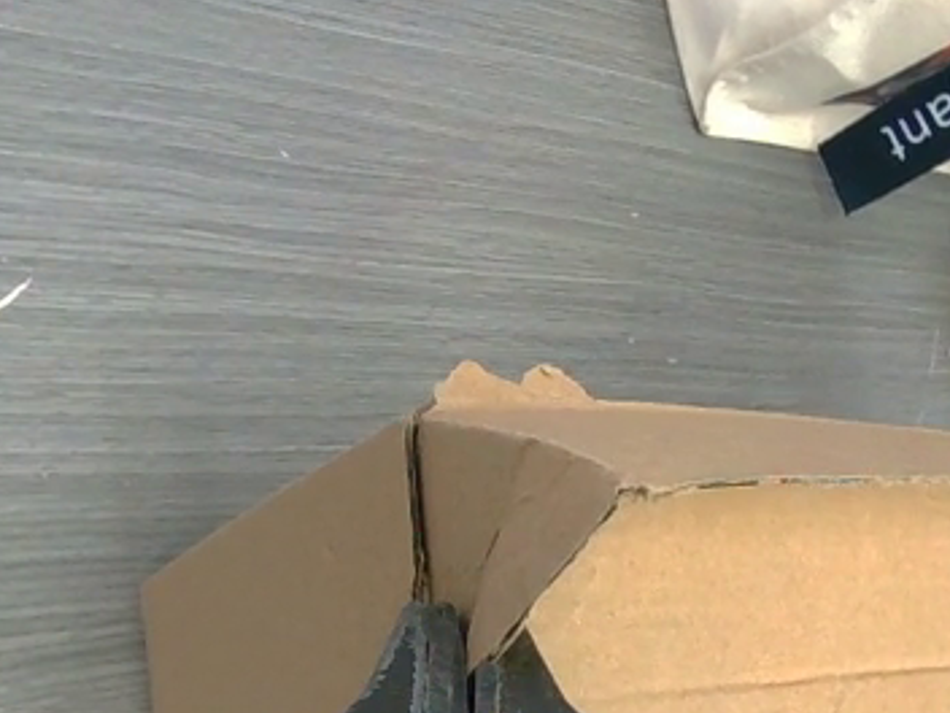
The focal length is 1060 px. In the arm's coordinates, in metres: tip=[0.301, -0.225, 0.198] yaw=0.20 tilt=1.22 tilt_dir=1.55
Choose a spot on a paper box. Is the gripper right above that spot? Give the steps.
Paper box: pixel (767, 598)
Spot straight below the gripper: (249, 704)
Error right in the picture ≈ 0.074 m
Error up in the picture ≈ 0.017 m
Picture right, in the arm's axes = (cos(yaw), sin(yaw)) = (cos(0.20), sin(0.20)) = (0.980, 0.199)
Picture up, in the arm's axes = (-sin(yaw), cos(yaw)) = (-0.199, 0.980)
Move = error right * picture right + error up * picture up = 0.074 * (0.980, 0.199) + 0.017 * (-0.199, 0.980) = (0.069, 0.031) m
Target = tip + move = (0.301, -0.225) + (0.069, 0.031) = (0.370, -0.194) m
Length of the move = sqrt(0.069^2 + 0.031^2) = 0.076 m
Lined up (within 0.02 m)? 0.076 >= 0.02, so no
